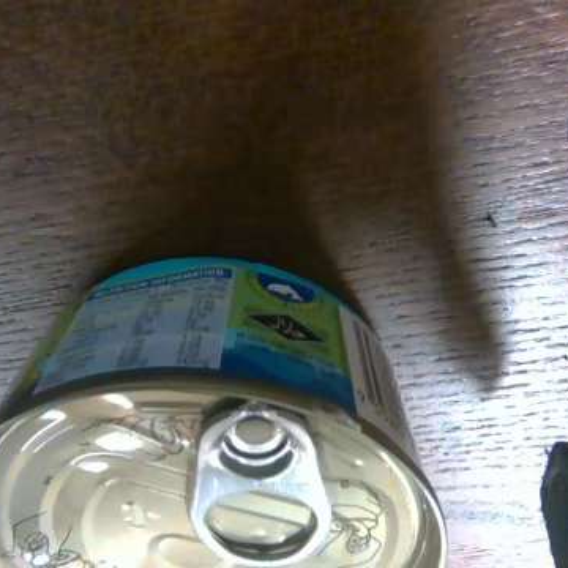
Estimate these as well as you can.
<question>whats the distance to the tin can at x=194, y=444 from the gripper fingers</question>
<answer>3.0 centimeters</answer>
